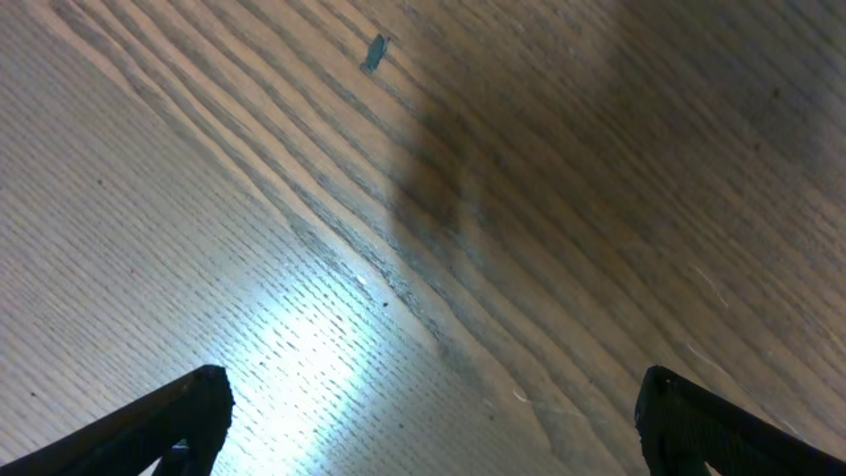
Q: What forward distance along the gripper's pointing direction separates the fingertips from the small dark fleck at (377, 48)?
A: 10.8 cm from the fingertips.
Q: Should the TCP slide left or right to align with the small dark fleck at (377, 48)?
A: For the small dark fleck at (377, 48), it's left.
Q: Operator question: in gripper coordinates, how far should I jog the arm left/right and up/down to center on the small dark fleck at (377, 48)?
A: Go 1.8 cm left and 6.6 cm up.
